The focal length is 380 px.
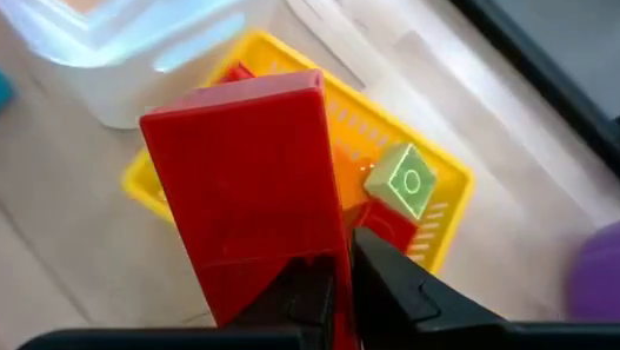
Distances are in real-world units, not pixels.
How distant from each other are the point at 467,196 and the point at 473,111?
0.395 feet

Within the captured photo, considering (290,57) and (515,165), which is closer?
(290,57)

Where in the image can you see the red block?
(250, 186)

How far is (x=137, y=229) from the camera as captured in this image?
22.1 cm

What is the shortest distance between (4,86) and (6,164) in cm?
4.3

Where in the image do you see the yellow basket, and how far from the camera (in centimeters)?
(438,226), 21.2 centimeters

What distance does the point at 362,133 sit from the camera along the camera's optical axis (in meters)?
0.233

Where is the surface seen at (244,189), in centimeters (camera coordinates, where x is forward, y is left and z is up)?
(7.5, 1.3, -0.3)

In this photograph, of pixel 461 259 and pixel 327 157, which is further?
pixel 461 259

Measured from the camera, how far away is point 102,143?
9.15 inches

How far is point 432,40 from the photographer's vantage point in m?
0.323

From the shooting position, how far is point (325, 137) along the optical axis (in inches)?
2.78

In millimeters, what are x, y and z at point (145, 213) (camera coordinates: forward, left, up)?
(225, 97, -23)

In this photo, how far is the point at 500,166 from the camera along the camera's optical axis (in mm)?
297

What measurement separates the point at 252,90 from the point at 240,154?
14 mm

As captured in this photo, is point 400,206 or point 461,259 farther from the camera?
point 461,259

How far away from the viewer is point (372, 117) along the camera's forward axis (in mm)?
227

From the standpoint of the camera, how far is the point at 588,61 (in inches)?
13.20

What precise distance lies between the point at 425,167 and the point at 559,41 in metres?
0.220
